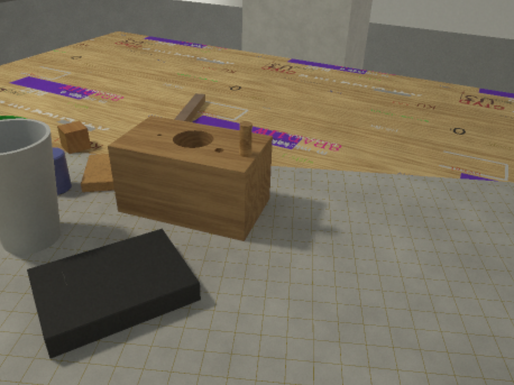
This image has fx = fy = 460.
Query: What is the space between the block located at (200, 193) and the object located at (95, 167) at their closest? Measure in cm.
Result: ~2.5 cm
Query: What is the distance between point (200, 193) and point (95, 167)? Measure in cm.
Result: ~16.3 cm
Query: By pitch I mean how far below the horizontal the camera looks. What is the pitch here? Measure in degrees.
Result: ~32 degrees
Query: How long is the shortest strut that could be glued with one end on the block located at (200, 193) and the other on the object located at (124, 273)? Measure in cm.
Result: ~3.1 cm
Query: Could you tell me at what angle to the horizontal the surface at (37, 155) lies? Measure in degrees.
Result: ~84 degrees
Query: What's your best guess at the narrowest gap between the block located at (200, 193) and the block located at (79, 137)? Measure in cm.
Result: ~11.4 cm
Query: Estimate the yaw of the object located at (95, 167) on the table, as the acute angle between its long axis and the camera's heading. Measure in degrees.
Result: ~10 degrees
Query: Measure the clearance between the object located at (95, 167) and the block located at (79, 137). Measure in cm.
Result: ~3.8 cm
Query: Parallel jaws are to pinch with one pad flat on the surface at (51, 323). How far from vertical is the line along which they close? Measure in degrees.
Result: ~0 degrees
